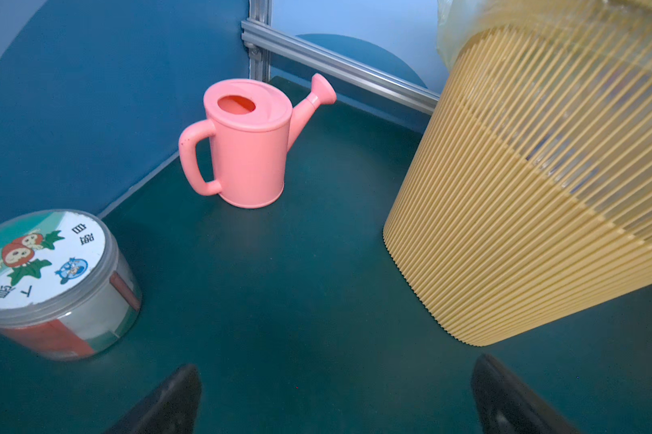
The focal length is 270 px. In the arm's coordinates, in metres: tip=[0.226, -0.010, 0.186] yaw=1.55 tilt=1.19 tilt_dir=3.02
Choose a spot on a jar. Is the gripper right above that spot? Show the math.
Jar: at (41, 281)
Where the gripper would land: (276, 430)
Gap right in the image ≈ -0.167 m
Gap up in the image ≈ 0.065 m
Image right, in the arm's axes = (cos(yaw), sin(yaw)) = (cos(1.55), sin(1.55)) = (0.021, 1.000)
Image up, in the arm's axes = (-sin(yaw), cos(yaw)) = (-1.000, 0.021)
Move = gap right × image right + gap up × image up = -0.167 × (0.021, 1.000) + 0.065 × (-1.000, 0.021) = (-0.069, -0.166) m
New position = tip + move = (0.226, -0.010) + (-0.069, -0.166) = (0.157, -0.176) m
Length of the move = √((-0.069)² + (-0.166)²) = 0.180 m
Lined up (within 0.02 m)? 0.180 ≥ 0.02, so no
